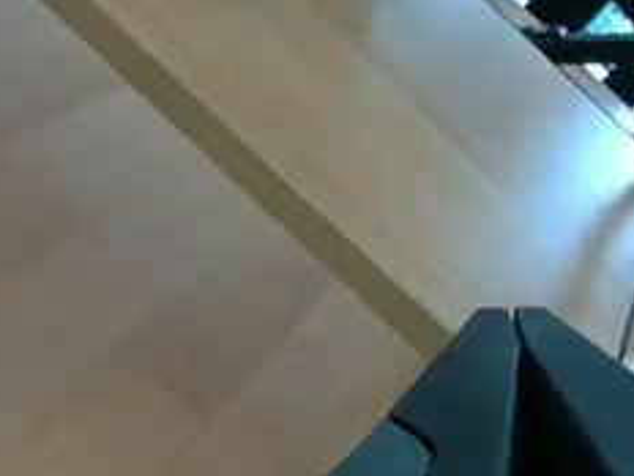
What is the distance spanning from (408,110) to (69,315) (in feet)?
0.51

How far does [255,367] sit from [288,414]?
24mm

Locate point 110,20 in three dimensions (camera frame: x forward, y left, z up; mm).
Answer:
(228, 51, 55)

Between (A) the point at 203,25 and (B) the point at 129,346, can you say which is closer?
(A) the point at 203,25

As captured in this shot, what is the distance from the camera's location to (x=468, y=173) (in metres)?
0.28

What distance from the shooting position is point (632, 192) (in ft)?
1.12

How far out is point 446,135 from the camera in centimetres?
28.8

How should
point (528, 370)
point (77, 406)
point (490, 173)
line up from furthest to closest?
1. point (77, 406)
2. point (490, 173)
3. point (528, 370)

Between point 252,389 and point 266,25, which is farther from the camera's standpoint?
point 252,389

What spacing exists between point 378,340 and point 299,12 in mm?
199

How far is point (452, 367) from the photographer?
85 mm

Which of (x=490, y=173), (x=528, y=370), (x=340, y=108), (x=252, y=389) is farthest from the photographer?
(x=252, y=389)

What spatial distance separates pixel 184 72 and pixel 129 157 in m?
0.20

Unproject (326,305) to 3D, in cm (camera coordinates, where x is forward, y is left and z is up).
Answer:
(43.2, -0.6, -3.2)

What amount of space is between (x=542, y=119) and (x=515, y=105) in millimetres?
14

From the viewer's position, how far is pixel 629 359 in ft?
0.85

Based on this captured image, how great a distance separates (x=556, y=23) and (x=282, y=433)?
816 millimetres

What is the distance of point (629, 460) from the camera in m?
0.07

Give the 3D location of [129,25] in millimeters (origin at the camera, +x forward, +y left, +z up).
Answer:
(231, 47, 54)

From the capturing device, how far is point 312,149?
0.794 feet

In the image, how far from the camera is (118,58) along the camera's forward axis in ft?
0.76

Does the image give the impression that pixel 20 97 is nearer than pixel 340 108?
No

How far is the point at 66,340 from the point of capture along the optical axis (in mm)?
344
